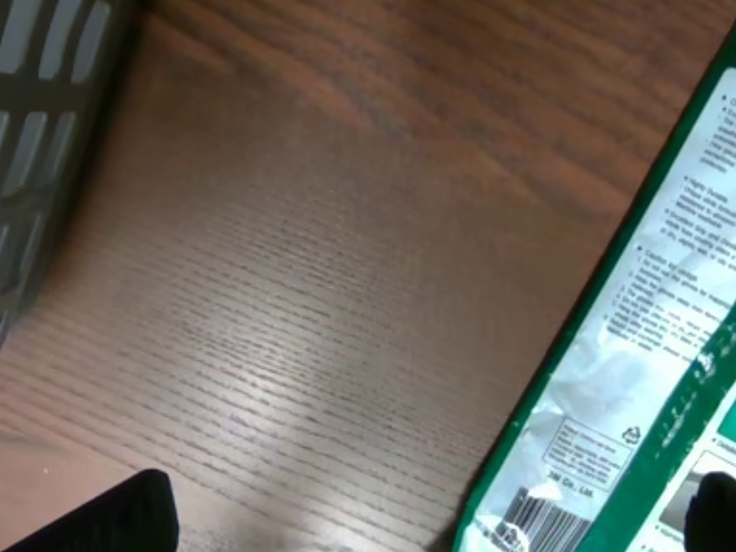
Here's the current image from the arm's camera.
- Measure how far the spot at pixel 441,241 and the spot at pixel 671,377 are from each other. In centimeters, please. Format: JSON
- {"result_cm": 11.5}
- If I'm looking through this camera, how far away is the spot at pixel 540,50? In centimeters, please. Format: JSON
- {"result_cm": 24.6}
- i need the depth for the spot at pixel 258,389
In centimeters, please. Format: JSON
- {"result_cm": 28.0}
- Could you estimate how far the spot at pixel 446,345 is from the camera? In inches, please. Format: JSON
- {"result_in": 10.7}
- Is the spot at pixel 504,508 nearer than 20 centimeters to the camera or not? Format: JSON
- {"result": false}
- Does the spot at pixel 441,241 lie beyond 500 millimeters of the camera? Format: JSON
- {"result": false}
